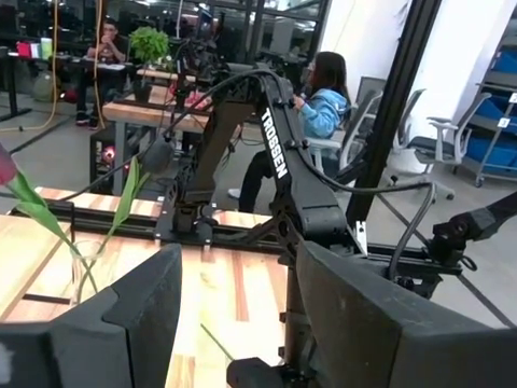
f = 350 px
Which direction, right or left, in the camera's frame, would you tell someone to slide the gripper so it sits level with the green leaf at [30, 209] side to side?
left
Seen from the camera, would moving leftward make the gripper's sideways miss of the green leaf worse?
no
